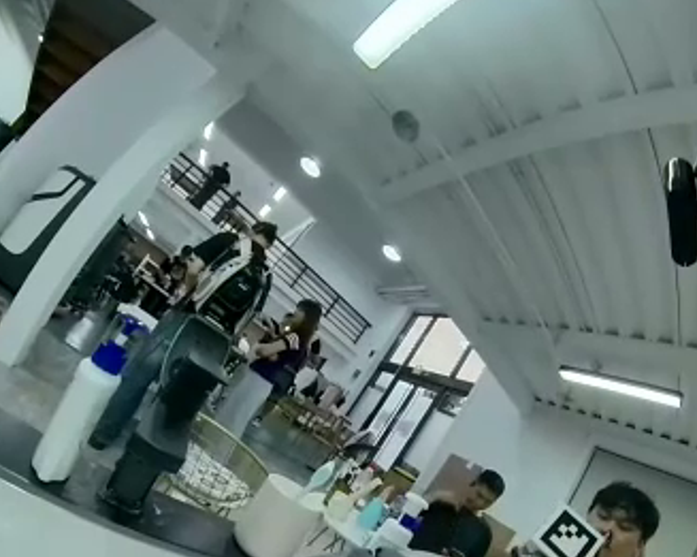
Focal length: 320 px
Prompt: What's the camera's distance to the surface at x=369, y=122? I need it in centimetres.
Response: About 251 centimetres from the camera.

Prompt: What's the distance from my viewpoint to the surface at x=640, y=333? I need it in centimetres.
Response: That's 206 centimetres.

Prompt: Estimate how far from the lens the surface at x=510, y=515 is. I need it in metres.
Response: 3.02 metres from the camera.

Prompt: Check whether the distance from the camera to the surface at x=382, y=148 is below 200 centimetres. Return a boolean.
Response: False

